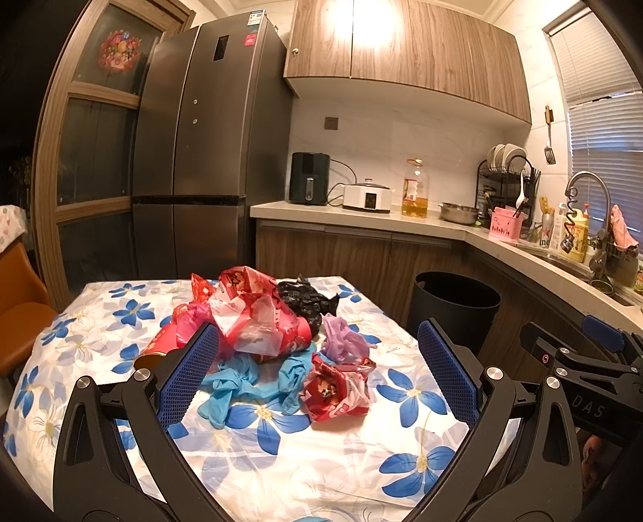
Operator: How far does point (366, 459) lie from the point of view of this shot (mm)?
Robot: 196
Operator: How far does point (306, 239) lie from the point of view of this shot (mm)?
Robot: 1078
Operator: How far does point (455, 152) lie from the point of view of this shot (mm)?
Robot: 1357
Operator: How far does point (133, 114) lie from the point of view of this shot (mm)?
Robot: 911
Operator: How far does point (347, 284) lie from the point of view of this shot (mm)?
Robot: 699
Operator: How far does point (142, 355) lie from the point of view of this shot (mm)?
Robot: 218
